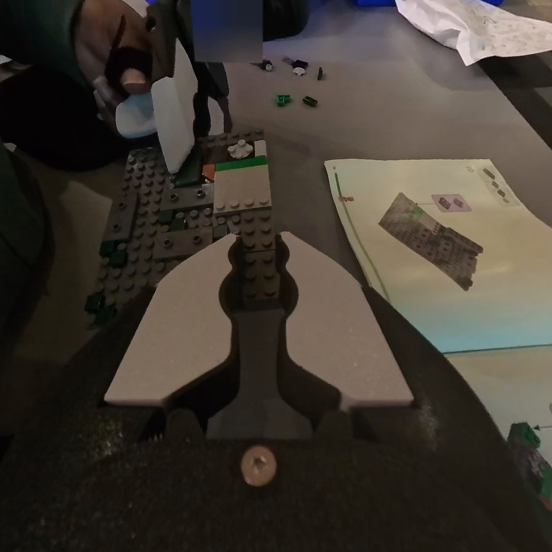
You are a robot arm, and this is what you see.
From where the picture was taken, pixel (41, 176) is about twenty-six centimetres away.
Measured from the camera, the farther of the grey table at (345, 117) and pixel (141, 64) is the grey table at (345, 117).
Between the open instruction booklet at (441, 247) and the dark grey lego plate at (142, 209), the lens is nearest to the dark grey lego plate.
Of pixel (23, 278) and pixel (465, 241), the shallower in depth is pixel (23, 278).
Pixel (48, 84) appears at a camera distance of twenty-nine centimetres.
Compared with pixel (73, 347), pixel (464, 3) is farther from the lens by twenty-four centimetres.
